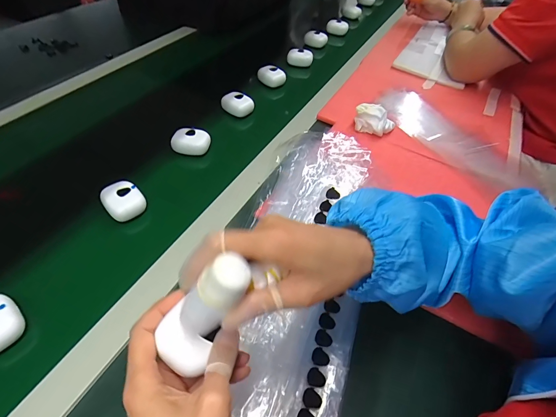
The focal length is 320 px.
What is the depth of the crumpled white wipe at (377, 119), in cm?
55.4
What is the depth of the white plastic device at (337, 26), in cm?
83.0
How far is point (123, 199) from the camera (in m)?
0.420
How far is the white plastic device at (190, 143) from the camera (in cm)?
52.4
